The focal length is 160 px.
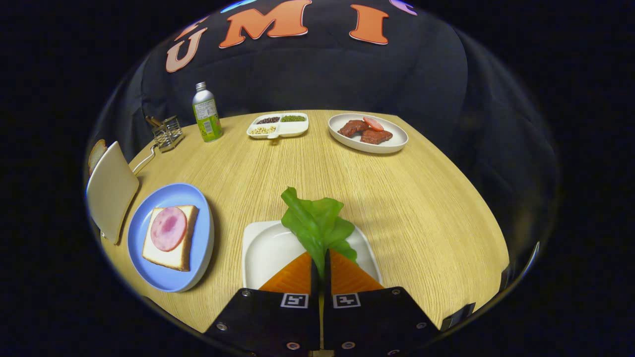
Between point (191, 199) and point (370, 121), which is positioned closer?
point (191, 199)

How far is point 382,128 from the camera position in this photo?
38.7 centimetres

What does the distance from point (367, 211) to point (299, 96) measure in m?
0.572

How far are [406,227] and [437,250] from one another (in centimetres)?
6.1

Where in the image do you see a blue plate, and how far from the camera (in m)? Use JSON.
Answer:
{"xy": [198, 223], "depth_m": 0.168}

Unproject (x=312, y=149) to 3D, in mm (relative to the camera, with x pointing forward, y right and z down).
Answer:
(331, -19, -86)

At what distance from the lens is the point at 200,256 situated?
0.133m

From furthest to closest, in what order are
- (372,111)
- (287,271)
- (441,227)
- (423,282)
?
1. (372,111)
2. (441,227)
3. (423,282)
4. (287,271)

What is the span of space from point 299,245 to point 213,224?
109 mm

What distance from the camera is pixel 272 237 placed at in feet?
0.564

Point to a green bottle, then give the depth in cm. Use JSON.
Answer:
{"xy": [207, 113], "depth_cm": 29.8}

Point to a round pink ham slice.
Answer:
(168, 228)

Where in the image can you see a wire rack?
(166, 132)

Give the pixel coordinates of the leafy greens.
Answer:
(316, 223)

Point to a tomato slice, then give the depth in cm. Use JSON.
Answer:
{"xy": [374, 124], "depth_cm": 38.2}

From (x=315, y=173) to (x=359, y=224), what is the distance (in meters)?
0.125

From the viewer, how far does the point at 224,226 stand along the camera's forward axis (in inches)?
7.14

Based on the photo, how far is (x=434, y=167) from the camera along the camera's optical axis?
0.302 metres

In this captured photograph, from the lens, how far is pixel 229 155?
0.307 meters

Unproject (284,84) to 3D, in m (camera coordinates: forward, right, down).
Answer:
(0.497, -0.145, -0.444)

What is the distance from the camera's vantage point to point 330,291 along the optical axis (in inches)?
2.99

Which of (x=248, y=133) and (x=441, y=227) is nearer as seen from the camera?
(x=441, y=227)

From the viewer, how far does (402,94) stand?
53.0 centimetres
